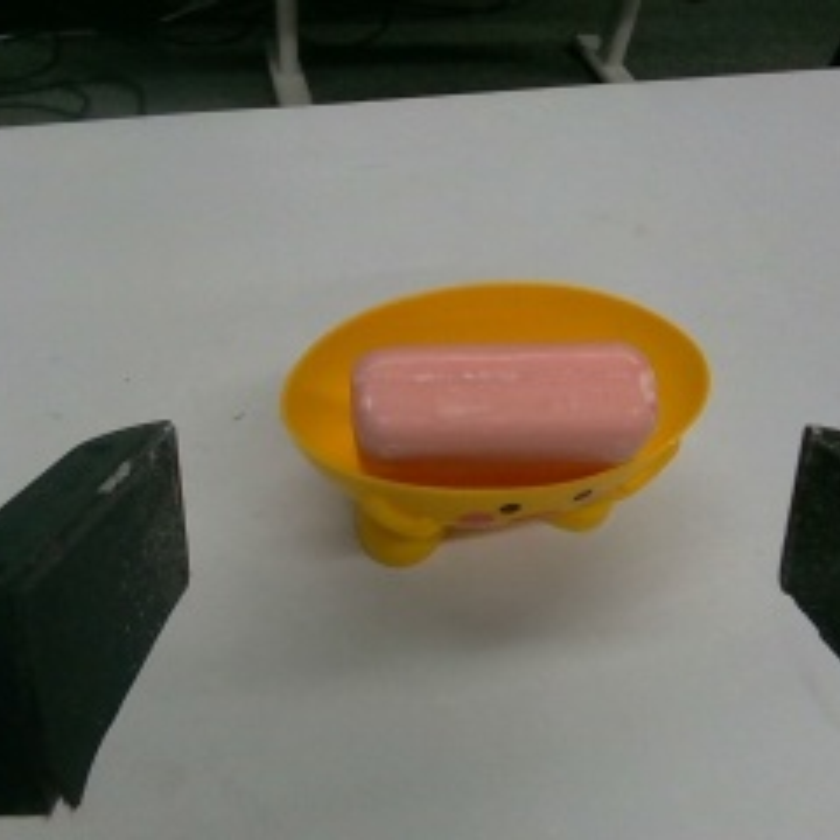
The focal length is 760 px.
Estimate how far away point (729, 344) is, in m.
0.316
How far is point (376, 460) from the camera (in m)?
0.192
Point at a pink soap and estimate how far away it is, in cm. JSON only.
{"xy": [488, 414], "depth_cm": 18.7}
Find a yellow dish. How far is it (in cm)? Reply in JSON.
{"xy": [512, 309], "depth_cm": 24.5}
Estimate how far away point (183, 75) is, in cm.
149.9
